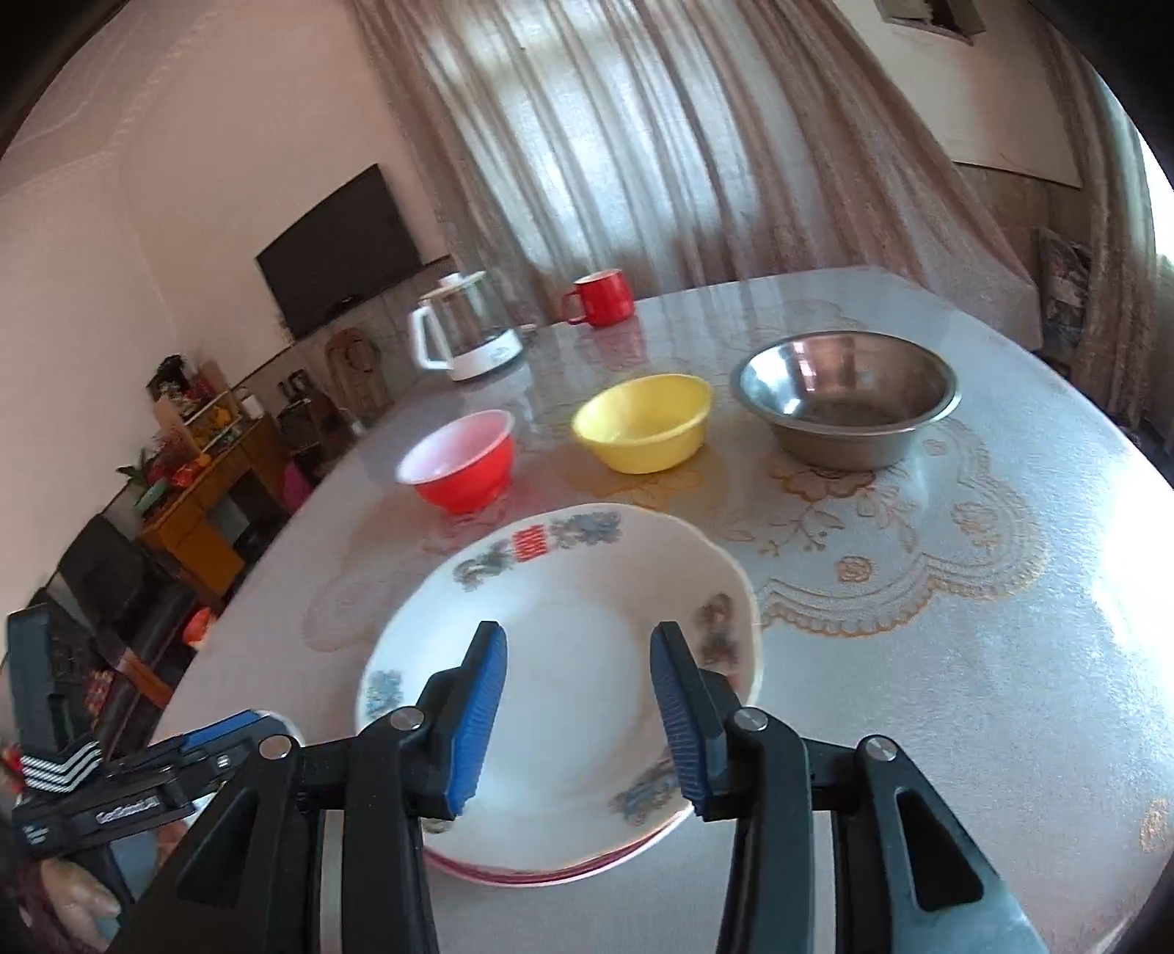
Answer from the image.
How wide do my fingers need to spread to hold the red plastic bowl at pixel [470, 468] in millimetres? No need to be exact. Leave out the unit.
90
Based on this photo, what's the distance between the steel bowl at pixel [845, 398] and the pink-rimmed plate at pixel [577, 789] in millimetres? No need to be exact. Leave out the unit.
332
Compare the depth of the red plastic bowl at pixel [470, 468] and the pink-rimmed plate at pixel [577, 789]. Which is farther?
red plastic bowl
